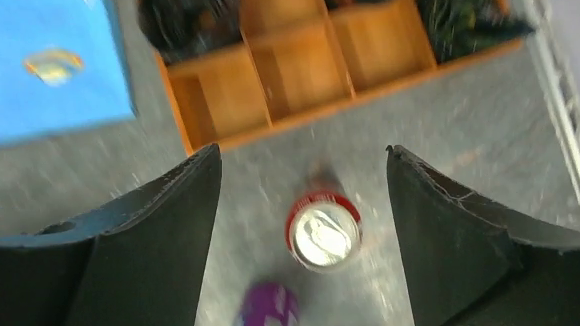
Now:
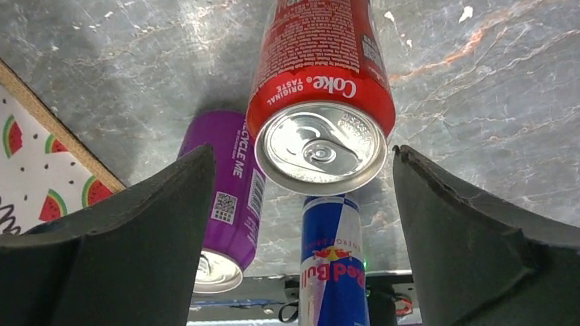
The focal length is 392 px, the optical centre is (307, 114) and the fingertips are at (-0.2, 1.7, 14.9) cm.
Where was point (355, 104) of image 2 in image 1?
[341, 204]
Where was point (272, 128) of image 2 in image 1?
[299, 226]
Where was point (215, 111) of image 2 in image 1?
[260, 284]
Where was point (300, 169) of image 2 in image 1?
[316, 254]
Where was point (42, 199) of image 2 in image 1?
out of view
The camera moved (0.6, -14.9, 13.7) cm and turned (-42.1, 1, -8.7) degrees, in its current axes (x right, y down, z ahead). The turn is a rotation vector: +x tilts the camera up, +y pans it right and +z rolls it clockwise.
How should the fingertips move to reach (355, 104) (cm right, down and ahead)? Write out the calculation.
Match in image 1: (341, 204)
Lens distortion: small
Without the rotation = (341, 204) rotated by (42.1, -1, 8.7) degrees = (346, -99)
Disparity in y = -99 − 104 = -203 px
Pixels from centre = -99 − 114 = -213 px
Depth = (focal length × move down − pixels from centre × move ahead) / disparity = (392 × (-14.9) − (-213) × 13.7) / (-203) = (-5840.8 − (-2918.1)) / (-203) = -2922.7 / (-203) = 14.4 cm
Right of the camera = (x − centre x) × depth / focal length = (355 − 307) × 14.4 / 392 = 1.8 cm
Down from the camera = (y − centre y) × depth / focal length = (104 − 114) × 14.4 / 392 = -0.4 cm
Offset = (right, down, depth) − fingertips = (1.8, -0.4, 14.4) − (-0.2, 1.7, 14.9) = (2.0, -2.1, -0.5) cm
Between the fingers? maybe
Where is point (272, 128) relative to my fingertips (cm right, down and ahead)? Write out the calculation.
Match in image 1: (299, 226)
Lens distortion: small
Without the rotation = (299, 226) rotated by (42.1, -1, 8.7) degrees = (297, -81)
Disparity in y = -81 − 128 = -209 px
Pixels from centre = -81 − 114 = -195 px
Depth = (focal length × move down − pixels from centre × move ahead) / disparity = (392 × (-14.9) − (-195) × 13.7) / (-209) = (-5840.8 − (-2671.5)) / (-209) = -3169.3 / (-209) = 15.2 cm
Right of the camera = (x − centre x) × depth / focal length = (272 − 307) × 15.2 / 392 = -1.4 cm
Down from the camera = (y − centre y) × depth / focal length = (128 − 114) × 15.2 / 392 = 0.5 cm
Offset = (right, down, depth) − fingertips = (-1.4, 0.5, 15.2) − (-0.2, 1.7, 14.9) = (-1.2, -1.2, 0.3) cm
Between the fingers? maybe
